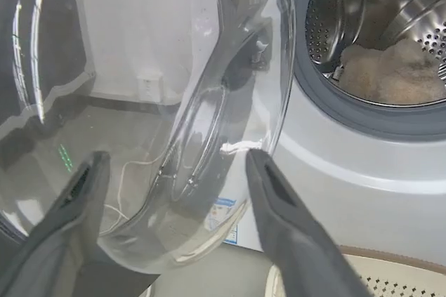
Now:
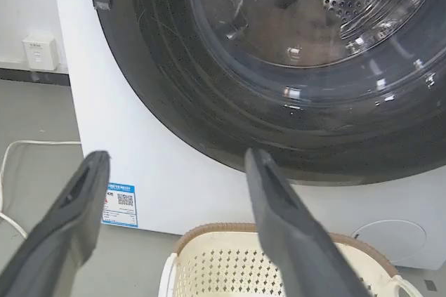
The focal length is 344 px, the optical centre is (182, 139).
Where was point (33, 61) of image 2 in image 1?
[143, 94]
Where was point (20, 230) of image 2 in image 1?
hidden
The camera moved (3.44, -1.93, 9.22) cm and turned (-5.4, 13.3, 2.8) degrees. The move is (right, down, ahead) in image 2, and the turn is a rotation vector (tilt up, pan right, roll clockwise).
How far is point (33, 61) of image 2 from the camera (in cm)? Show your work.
Same point in image 1: (143, 94)
Lens distortion: small
Without the rotation = (143, 94) rotated by (5.4, -13.3, -2.8) degrees = (54, 61)
Shift in x = 54 − 33 = 21 px
Pixels from centre = 54 − 182 = -128 px
Depth = (focal length × move right − pixels from centre × move ahead) ÷ shift = (344 × 3.44 − (-128) × 9.22) ÷ 21 = (1183.36 − (-1180.16)) ÷ 21 = 2363.52 ÷ 21 = 112.5 cm
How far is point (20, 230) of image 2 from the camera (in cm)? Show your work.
Same point in image 1: hidden, so can't triangulate
Estimated depth ≈ 65.8 cm
